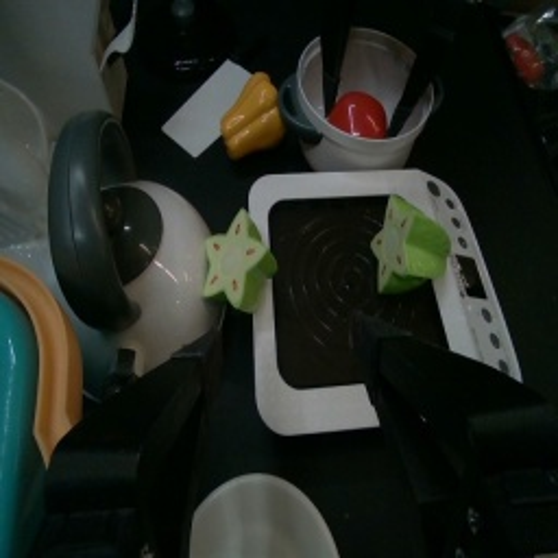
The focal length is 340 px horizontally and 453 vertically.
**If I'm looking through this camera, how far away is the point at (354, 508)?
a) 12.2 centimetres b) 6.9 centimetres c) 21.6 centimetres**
c) 21.6 centimetres

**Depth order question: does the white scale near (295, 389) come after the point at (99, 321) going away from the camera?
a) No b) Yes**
b) Yes

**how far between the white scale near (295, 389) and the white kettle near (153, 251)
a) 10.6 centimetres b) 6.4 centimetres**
a) 10.6 centimetres

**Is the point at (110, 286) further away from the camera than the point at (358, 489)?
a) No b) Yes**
a) No

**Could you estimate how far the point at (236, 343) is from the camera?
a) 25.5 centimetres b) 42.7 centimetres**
a) 25.5 centimetres

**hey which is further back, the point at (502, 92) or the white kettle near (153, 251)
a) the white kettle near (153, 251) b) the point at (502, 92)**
b) the point at (502, 92)

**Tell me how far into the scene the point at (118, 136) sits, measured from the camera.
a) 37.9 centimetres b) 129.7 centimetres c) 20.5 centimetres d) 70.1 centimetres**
c) 20.5 centimetres

